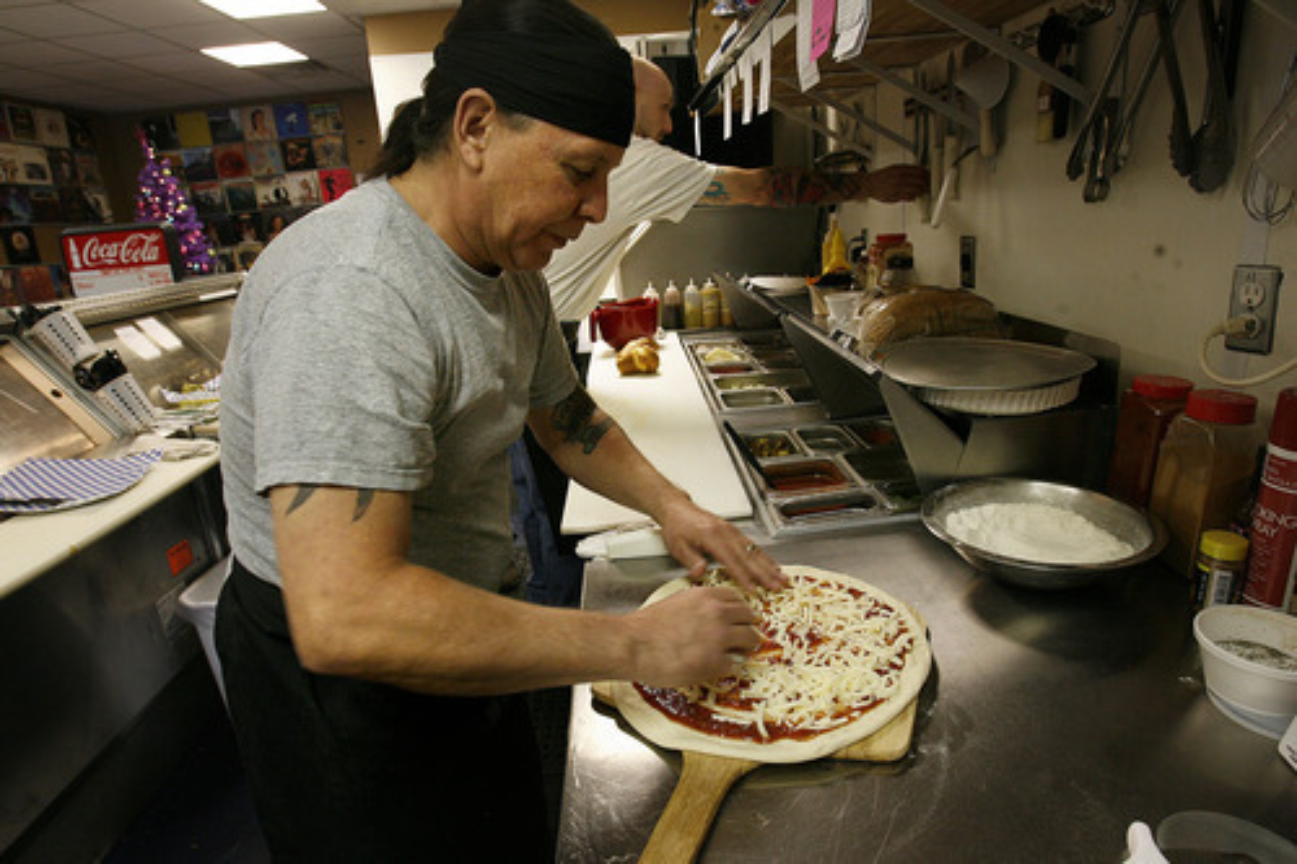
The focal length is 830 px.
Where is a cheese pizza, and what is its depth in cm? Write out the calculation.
Pixel: (795, 673)
Opposite edges: (636, 727), (922, 629)
Apparent size = sqrt((922 - 636)**2 + (727 - 629)**2) = 302 px
True size ~ 35.2 cm
Depth = focal length * true size / apparent size = 830 * 35.2 / 302 = 96.7 cm
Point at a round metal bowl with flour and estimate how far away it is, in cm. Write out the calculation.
Pixel: (1046, 507)
Opposite edges: (924, 515), (1163, 546)
Apparent size = sqrt((1163 - 924)**2 + (546 - 515)**2) = 241 px
True size ~ 33.2 cm
Depth = focal length * true size / apparent size = 830 * 33.2 / 241 = 114.3 cm
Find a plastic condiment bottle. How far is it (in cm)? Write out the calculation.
Pixel: (1202, 470)
Opposite edges: (1173, 569), (1228, 390)
Apparent size = sqrt((1228 - 1173)**2 + (569 - 390)**2) = 187 px
True size ~ 23.7 cm
Depth = focal length * true size / apparent size = 830 * 23.7 / 187 = 105.2 cm
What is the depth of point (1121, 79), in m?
1.240
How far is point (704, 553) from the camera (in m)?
1.198
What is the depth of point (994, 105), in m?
1.590
